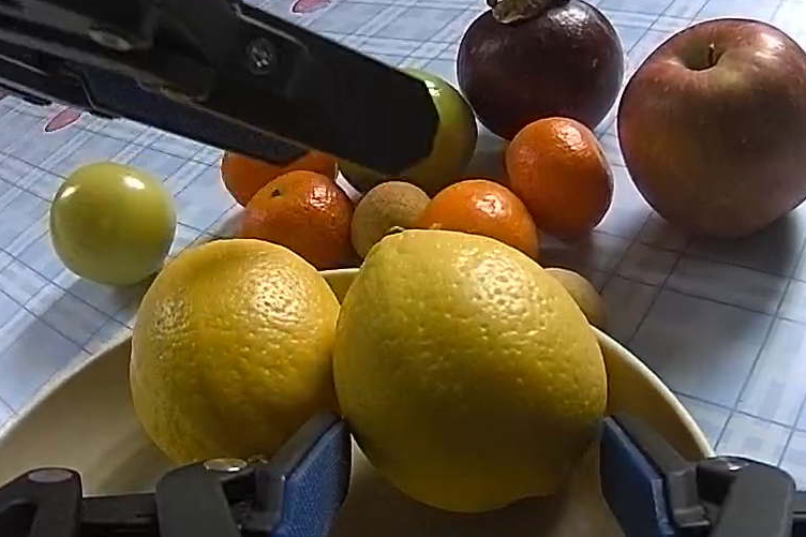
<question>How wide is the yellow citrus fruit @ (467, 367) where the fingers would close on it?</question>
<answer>51 mm</answer>
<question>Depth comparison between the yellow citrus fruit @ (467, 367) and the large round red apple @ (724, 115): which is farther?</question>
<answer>the large round red apple</answer>
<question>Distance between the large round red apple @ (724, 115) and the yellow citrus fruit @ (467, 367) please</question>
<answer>116 mm</answer>
